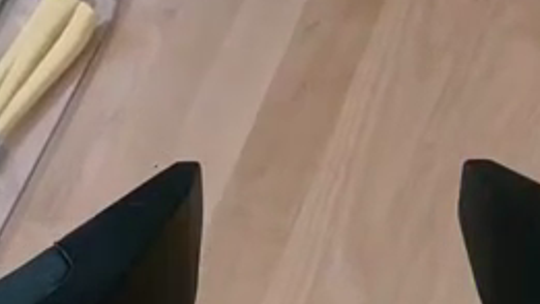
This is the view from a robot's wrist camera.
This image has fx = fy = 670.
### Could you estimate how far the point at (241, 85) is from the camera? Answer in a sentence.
The point at (241, 85) is at a depth of 370 mm.

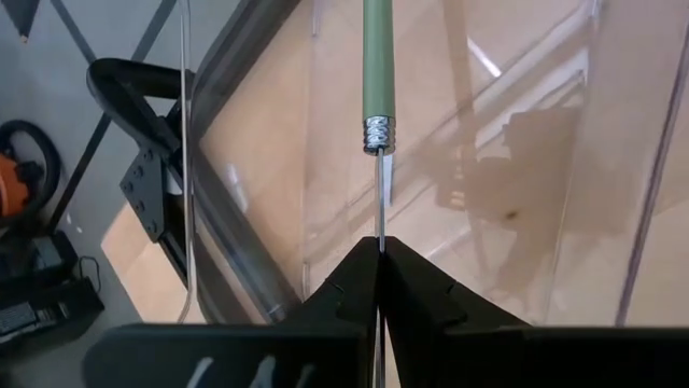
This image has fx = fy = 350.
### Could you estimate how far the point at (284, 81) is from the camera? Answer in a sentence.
The point at (284, 81) is at a depth of 229 mm.

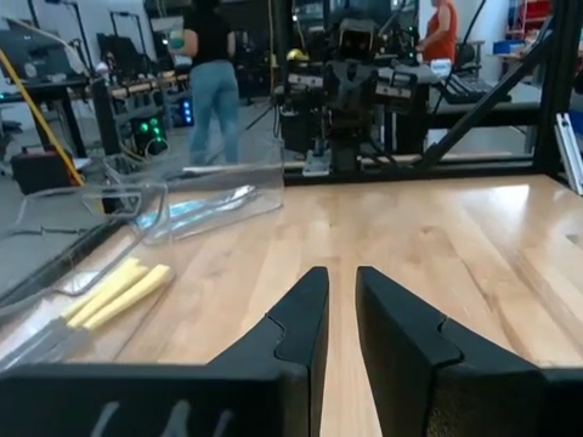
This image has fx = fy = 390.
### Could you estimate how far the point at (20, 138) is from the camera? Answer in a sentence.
The point at (20, 138) is at a depth of 4106 mm.

